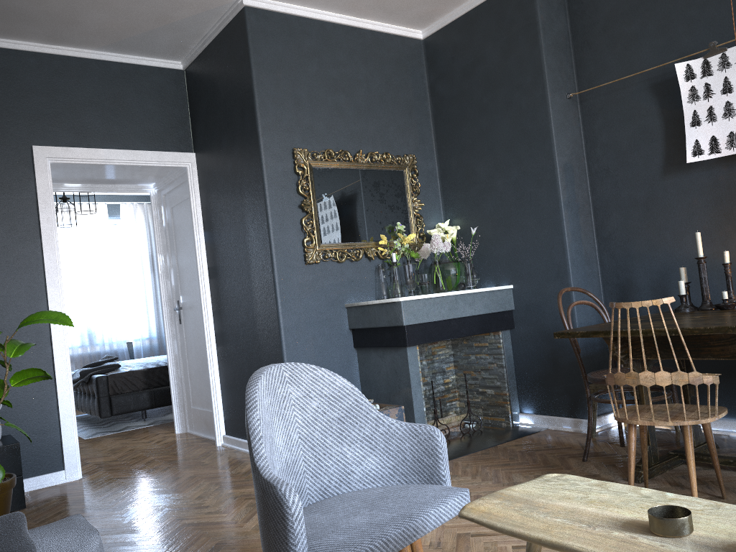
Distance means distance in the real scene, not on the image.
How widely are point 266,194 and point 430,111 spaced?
163cm

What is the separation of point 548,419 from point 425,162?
6.84 ft

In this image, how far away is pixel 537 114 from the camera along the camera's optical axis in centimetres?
413

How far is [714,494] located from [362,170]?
2.89m

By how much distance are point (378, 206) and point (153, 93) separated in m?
1.96

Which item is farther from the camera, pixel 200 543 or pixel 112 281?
pixel 112 281

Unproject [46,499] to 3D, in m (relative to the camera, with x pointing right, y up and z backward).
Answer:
(-1.95, -1.29, -3.87)

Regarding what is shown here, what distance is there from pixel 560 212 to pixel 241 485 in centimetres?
256

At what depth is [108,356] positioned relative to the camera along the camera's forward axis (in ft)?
22.5

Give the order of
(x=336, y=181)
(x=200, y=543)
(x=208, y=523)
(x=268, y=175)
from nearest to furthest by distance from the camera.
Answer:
(x=200, y=543)
(x=208, y=523)
(x=268, y=175)
(x=336, y=181)

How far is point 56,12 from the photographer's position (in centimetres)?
401

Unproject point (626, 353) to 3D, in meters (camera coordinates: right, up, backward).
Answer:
(1.20, -0.31, -2.95)

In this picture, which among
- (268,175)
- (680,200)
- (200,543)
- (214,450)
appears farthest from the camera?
(214,450)

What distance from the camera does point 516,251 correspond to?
4.36 m

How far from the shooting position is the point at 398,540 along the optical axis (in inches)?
60.8

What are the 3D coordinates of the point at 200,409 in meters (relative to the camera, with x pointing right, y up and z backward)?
(-1.41, -1.04, -5.38)

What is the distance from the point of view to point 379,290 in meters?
4.44

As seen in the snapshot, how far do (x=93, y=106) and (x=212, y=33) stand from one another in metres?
1.01

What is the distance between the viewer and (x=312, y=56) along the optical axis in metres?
4.36

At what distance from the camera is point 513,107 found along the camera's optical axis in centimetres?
428

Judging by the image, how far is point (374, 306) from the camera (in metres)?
4.08

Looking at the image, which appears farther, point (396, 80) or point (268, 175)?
point (396, 80)

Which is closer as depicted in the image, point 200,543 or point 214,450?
point 200,543
